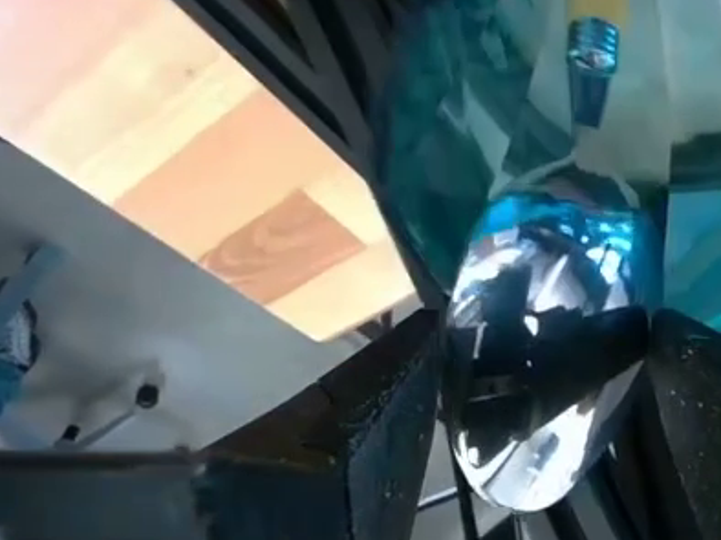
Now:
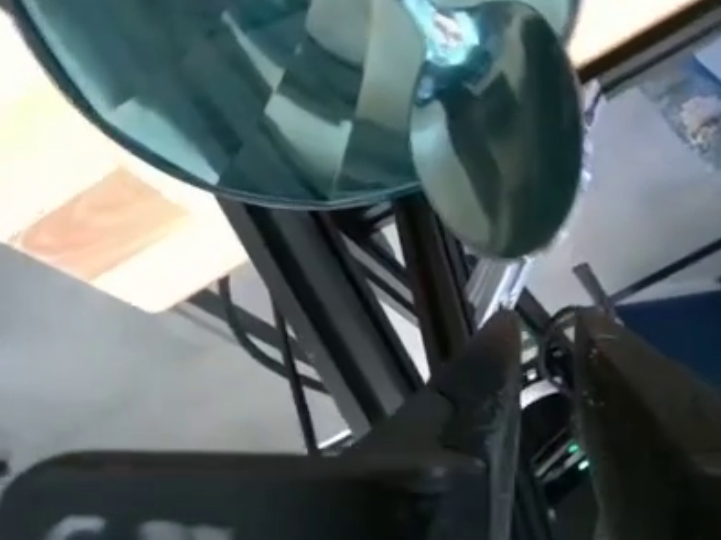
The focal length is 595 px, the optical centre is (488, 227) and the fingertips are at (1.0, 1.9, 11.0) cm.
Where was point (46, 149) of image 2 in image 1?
[233, 171]
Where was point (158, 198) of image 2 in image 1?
[331, 223]
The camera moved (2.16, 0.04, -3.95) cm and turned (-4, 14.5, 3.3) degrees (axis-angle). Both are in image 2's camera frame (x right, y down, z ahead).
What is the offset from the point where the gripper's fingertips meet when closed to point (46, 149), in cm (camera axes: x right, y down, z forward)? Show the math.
In image 1: (233, 171)
Lens distortion: small, but there's too little parallax to triangulate reliably
Depth by eye ≈ 26.4 cm
Right of the camera ≈ -19.9 cm
Down from the camera ≈ -3.5 cm
Offset = (right, down, depth) - fingertips = (-19.9, -3.5, 26.4) - (1.0, 1.9, 11.0) = (-20.9, -5.4, 15.4) cm
Would the fingertips close on that exact spot? no
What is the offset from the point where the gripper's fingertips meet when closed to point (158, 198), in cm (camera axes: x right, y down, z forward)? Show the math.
In image 1: (331, 223)
Lens distortion: small
With the camera's turn undone = (331, 223) rotated by (4, -14.5, -3.3) degrees = (152, 193)
Disparity in x = 152 - 158 = -6 px, too small to triangulate
Depth by eye ≈ 30.1 cm
Right of the camera ≈ -16.9 cm
Down from the camera ≈ -1.5 cm
Offset = (right, down, depth) - fingertips = (-16.9, -1.5, 30.1) - (1.0, 1.9, 11.0) = (-17.9, -3.4, 19.1) cm
Would the fingertips close on that exact spot? no
